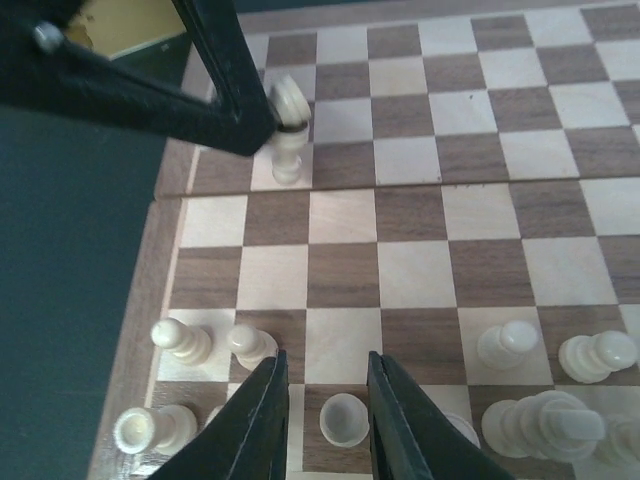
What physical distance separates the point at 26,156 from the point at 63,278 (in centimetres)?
10.5

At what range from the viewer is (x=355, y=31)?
0.783 feet

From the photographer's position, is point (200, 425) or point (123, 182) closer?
point (200, 425)

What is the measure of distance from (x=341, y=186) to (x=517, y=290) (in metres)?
0.089

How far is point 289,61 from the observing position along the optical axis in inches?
9.19

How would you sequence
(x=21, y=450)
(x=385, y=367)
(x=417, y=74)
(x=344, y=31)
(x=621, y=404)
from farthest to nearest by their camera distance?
(x=344, y=31)
(x=417, y=74)
(x=21, y=450)
(x=621, y=404)
(x=385, y=367)

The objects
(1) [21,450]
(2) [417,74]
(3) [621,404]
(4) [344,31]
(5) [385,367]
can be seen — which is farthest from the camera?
(4) [344,31]

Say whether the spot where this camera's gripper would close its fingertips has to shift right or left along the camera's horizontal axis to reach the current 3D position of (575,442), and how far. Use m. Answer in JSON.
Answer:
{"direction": "right", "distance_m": 0.057}

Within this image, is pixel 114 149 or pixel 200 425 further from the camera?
pixel 114 149

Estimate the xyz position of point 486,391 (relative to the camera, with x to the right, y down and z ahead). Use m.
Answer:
(0.063, 0.055, 0.143)

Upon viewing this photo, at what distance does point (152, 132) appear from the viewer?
0.106 meters

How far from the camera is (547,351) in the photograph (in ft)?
0.478

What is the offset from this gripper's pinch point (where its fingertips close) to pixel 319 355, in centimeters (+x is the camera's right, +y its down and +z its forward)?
(-0.1, 1.2, 6.0)

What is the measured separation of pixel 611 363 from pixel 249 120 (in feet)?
0.445

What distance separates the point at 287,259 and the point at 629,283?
0.139 m

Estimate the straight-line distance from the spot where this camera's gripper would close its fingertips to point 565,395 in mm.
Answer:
63

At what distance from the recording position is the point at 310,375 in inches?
5.99

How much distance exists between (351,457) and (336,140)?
0.470 feet

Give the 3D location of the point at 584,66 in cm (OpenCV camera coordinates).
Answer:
(14.2, -9.2, 20.5)

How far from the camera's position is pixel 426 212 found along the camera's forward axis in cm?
17.7

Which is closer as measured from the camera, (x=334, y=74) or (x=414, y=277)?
(x=414, y=277)

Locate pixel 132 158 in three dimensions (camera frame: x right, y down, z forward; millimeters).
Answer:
(-115, -52, 244)

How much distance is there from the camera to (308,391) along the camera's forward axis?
15.0 centimetres

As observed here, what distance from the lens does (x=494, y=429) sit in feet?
0.430

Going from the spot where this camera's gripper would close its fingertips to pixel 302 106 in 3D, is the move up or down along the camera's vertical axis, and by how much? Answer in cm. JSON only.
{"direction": "up", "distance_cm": 7.7}

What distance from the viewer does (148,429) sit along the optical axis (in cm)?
12.2

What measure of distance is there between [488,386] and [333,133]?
0.448ft
